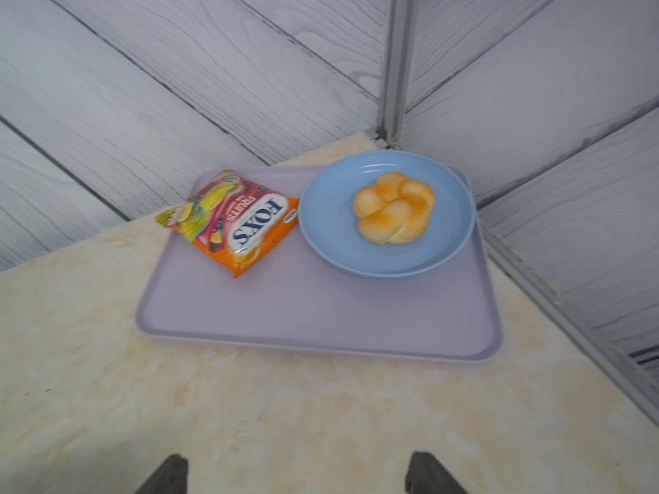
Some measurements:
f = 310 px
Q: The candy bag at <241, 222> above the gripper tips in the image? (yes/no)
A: yes
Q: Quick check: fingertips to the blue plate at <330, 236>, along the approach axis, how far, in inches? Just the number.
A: 11
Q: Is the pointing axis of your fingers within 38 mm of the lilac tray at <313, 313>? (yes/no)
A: no
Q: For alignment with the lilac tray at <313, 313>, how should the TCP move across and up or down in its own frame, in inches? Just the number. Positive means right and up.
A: 1, -3
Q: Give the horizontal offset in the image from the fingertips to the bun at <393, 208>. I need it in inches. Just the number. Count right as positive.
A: 4
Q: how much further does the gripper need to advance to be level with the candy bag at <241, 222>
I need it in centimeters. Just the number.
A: 29
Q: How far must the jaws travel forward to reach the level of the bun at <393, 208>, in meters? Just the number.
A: 0.27
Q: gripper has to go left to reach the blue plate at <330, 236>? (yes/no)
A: no
